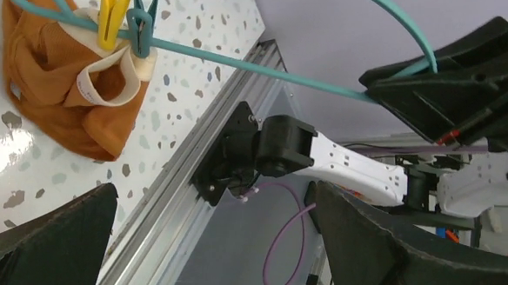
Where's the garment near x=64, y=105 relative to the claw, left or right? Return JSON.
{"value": "left"}
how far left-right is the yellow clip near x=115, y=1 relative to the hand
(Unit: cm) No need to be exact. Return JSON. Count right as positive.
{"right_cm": -7}
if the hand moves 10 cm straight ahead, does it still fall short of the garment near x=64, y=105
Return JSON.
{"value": true}
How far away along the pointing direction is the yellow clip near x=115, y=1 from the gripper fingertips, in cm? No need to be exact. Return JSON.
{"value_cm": 14}
